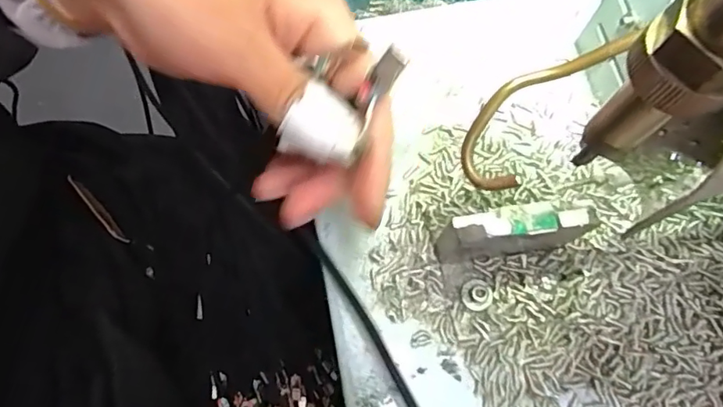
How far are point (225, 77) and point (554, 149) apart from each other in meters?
0.148

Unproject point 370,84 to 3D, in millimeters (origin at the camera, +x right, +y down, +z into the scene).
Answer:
(3, -38, 170)

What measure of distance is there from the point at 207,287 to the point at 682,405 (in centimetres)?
31.9

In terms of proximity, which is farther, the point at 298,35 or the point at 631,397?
the point at 631,397

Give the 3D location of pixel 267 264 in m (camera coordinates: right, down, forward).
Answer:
(-0.077, 0.049, 0.434)

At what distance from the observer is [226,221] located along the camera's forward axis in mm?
431

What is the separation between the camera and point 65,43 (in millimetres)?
225

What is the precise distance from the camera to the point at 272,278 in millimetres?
434

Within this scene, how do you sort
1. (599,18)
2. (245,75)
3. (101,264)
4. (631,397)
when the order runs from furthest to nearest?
(101,264) > (599,18) > (631,397) > (245,75)

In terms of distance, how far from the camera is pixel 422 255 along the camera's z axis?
0.738 ft

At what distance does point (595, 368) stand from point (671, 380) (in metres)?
0.028

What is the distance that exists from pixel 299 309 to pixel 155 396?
14.5 centimetres

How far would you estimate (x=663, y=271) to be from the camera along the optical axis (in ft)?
0.735

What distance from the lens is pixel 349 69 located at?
0.176 metres

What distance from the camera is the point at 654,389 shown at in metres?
0.213

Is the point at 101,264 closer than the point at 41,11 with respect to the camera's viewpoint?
No

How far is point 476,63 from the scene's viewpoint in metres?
0.255

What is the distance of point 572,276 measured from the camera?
0.223 metres

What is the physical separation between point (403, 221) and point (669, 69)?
14.1 cm

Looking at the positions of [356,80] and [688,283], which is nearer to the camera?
[356,80]

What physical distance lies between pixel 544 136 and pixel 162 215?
29.4 centimetres

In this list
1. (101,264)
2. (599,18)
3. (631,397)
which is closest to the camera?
(631,397)

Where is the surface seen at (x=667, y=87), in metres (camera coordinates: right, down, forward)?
(0.054, -0.021, 0.100)
